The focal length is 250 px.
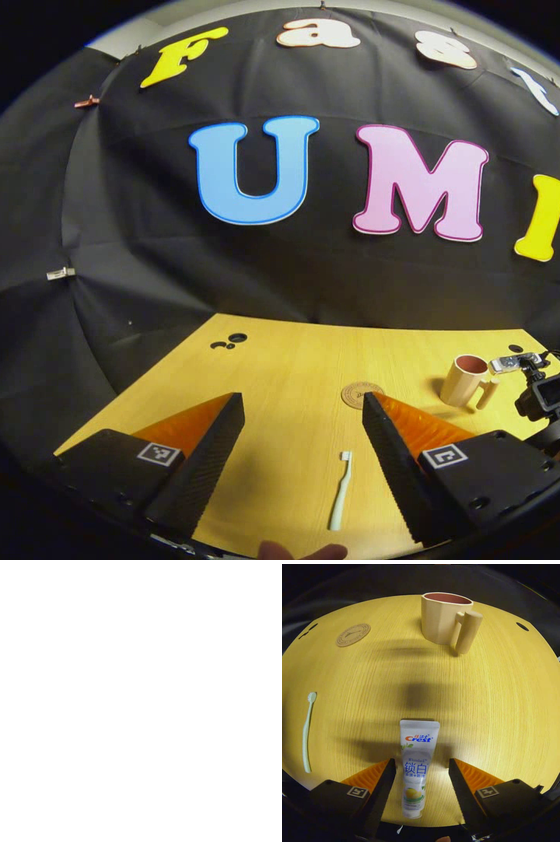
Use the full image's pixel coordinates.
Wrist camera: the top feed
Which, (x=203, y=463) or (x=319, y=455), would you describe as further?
(x=319, y=455)

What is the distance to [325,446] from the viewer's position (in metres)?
0.307

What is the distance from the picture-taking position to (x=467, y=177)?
0.420 m

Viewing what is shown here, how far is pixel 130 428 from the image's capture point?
305 mm

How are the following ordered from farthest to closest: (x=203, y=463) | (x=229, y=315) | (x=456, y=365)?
(x=229, y=315), (x=456, y=365), (x=203, y=463)

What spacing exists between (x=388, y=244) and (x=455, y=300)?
0.909 feet

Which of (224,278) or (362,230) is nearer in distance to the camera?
(362,230)

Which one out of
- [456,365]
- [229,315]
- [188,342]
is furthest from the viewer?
[229,315]

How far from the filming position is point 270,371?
1.706ft

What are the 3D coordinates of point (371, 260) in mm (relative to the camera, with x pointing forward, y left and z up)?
(558, -217, 55)

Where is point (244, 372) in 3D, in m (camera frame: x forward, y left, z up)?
(0.512, 0.082, -0.232)

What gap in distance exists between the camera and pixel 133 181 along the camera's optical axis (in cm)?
57.3

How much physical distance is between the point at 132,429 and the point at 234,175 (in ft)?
2.072

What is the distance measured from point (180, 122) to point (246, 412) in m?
0.782

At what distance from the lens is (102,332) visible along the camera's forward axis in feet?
2.066

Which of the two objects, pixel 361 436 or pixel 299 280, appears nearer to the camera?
pixel 361 436

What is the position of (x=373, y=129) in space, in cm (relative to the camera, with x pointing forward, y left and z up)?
(43.4, -19.9, 38.8)

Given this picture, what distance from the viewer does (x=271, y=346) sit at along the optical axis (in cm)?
62.7

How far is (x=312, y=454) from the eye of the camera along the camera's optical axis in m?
0.293

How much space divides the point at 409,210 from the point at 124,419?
76.6 cm

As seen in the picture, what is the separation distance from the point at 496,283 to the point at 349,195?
1.638ft

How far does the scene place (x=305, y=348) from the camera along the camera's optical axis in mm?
618

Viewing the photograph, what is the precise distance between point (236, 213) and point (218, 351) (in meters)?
0.385
